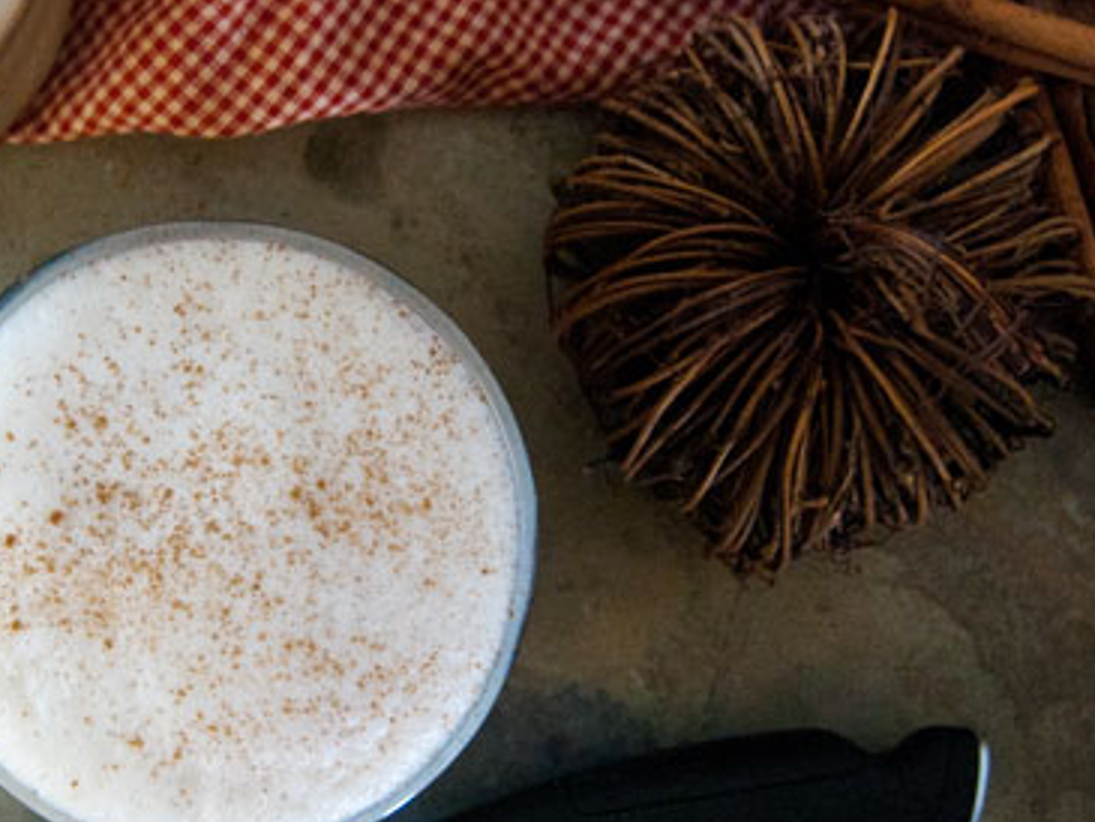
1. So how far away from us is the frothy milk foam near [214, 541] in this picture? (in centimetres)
40.5 cm.
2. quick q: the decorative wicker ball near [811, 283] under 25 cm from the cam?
No.
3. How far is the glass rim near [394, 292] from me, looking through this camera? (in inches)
16.3 in.
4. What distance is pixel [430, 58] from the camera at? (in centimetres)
46.2 cm.
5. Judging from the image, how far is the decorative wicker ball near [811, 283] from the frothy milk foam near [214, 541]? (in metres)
0.111 m.
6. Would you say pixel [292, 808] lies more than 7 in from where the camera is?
Yes.
